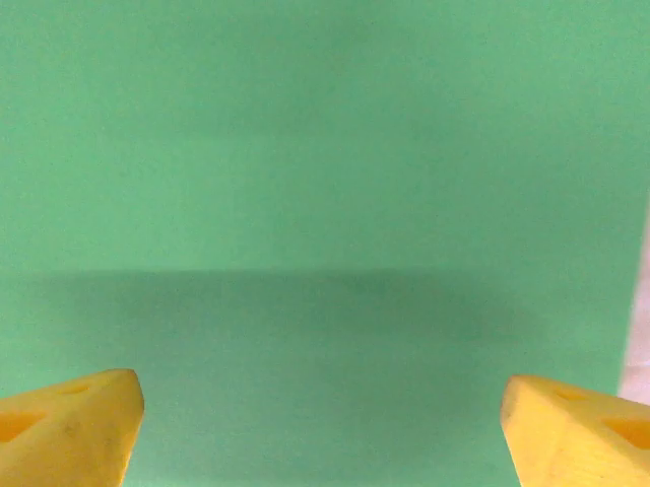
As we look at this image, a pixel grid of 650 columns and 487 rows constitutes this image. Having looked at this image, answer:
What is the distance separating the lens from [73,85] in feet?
0.284

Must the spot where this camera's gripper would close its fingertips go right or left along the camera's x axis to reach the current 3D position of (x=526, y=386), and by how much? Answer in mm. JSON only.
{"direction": "right", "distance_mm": 44}

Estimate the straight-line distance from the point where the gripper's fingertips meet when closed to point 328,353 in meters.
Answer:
0.015

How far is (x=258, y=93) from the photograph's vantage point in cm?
8.9

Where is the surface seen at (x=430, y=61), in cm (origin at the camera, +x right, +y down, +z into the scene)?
(2.5, -4.1, 8.9)

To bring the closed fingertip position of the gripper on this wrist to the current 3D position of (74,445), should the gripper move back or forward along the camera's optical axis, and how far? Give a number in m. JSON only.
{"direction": "back", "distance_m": 0.023}

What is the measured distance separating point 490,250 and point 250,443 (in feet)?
0.282

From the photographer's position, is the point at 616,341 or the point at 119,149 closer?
the point at 119,149

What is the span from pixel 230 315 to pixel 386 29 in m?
0.077

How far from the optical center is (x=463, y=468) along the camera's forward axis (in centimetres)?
12.1

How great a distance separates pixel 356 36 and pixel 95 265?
0.268 ft

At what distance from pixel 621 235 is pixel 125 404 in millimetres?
128

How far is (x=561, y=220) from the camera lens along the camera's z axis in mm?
101

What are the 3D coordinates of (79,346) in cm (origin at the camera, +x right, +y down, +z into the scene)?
(-6.3, 2.6, 10.4)

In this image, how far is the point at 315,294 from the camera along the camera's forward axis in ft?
0.338

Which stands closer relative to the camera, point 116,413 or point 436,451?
point 116,413

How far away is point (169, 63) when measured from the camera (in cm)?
8.6

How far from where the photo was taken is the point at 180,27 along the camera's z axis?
0.084 meters

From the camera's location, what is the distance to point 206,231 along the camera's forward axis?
9.7cm

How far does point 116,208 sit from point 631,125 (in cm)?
12.5

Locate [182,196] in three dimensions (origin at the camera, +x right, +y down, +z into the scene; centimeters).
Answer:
(-3.2, -1.2, 9.4)

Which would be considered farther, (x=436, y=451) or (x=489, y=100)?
(x=436, y=451)

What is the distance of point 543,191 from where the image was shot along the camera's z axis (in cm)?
9.8

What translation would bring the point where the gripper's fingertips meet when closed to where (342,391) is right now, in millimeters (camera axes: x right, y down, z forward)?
(6, 6, 18)

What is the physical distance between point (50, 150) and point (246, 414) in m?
0.083
